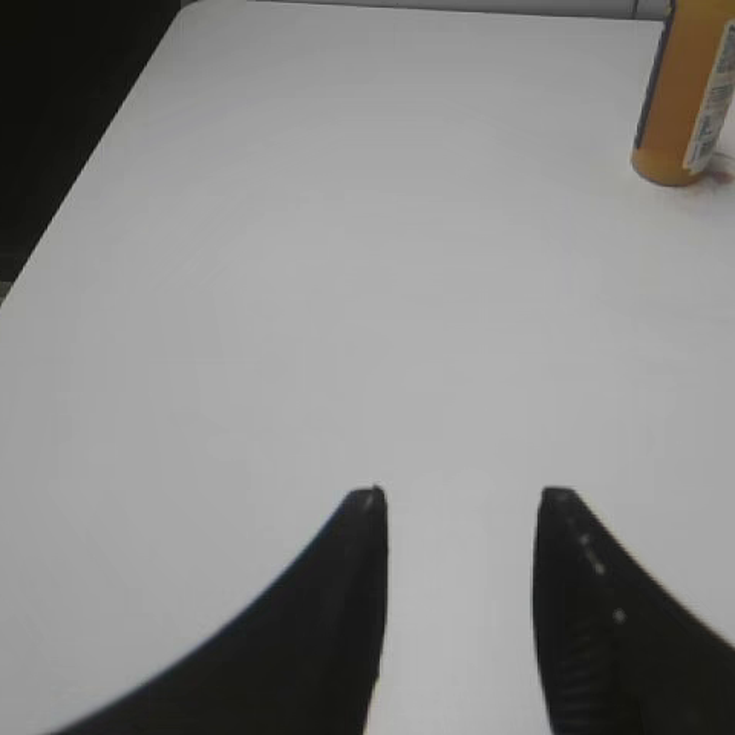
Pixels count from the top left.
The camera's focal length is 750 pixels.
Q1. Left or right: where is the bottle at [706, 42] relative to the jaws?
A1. right

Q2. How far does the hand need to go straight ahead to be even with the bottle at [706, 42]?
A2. around 0.358 m

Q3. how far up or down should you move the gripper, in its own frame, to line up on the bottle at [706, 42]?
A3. up: 0.083 m

